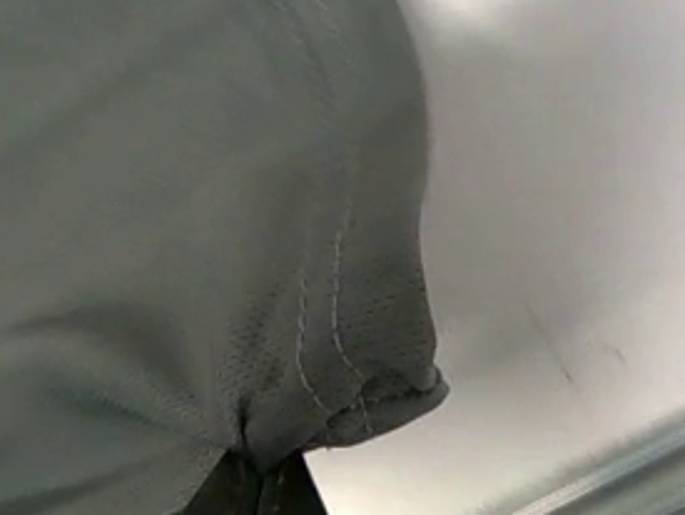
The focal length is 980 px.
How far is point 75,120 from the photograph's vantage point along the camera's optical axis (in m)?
0.189

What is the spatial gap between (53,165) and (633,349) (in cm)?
13.0

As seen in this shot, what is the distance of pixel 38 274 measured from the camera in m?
0.202

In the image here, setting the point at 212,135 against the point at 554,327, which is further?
the point at 554,327

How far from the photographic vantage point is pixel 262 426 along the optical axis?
14.3 cm

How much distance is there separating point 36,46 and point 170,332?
0.062m

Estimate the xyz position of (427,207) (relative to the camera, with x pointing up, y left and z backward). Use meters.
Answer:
(0.010, -0.017, -0.201)

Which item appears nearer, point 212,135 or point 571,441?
point 212,135

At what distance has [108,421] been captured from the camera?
0.215 meters

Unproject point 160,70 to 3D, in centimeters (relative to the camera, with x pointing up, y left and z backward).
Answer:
(3.4, 3.4, -18.4)

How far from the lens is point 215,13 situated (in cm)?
18.0

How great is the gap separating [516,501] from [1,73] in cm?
15.3

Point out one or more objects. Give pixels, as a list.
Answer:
- stitched hem (337, 342)

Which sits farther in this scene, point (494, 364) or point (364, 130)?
point (494, 364)

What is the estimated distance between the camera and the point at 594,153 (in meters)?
0.196

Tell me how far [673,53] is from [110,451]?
0.144 m

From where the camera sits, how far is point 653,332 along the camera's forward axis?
0.709ft

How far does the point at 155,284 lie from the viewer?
200mm
